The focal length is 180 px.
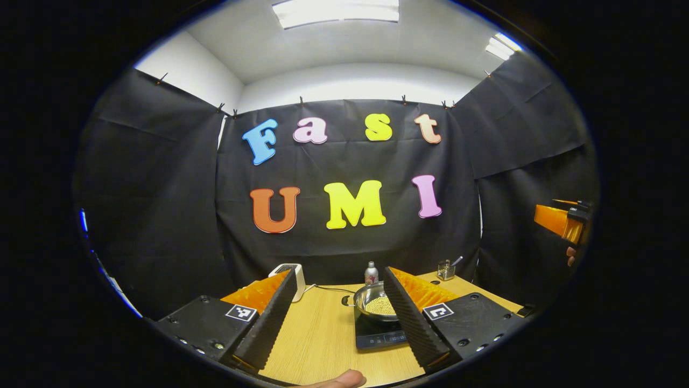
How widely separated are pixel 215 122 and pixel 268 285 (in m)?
1.32

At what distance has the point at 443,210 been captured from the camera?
942 mm

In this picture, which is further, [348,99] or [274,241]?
[348,99]

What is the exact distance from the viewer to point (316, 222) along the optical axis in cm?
91.1

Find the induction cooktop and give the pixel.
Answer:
(378, 334)

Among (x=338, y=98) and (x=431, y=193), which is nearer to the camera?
(x=431, y=193)

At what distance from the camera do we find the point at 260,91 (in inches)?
49.55

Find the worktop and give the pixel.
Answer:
(317, 339)

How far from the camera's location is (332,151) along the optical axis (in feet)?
3.24

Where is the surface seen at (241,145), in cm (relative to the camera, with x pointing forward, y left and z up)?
(95.4, 68.2, 39.7)

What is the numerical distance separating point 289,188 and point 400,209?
647 millimetres

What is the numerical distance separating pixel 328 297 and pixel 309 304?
0.319ft

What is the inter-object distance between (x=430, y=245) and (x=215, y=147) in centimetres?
154.6

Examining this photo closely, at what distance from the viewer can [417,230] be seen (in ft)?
3.04

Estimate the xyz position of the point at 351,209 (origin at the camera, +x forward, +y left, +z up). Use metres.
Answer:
(0.938, -0.040, -0.075)

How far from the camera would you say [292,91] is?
1269mm

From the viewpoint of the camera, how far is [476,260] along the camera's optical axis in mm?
813

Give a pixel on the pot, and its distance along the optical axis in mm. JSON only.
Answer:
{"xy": [377, 303], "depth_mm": 465}

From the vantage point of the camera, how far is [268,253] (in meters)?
0.86
